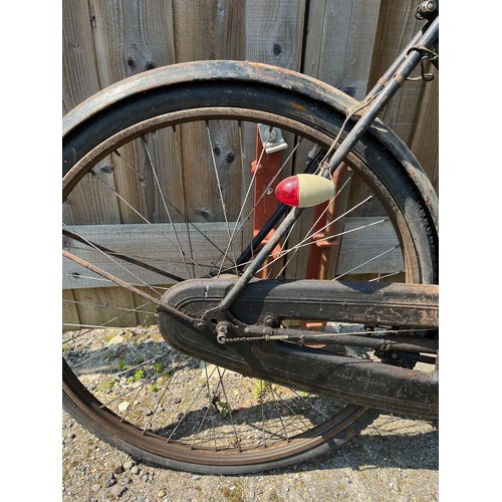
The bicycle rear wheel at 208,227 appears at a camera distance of 120cm.
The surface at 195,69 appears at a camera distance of 85cm.
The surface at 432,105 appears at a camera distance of 112cm.
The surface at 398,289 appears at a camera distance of 87cm.
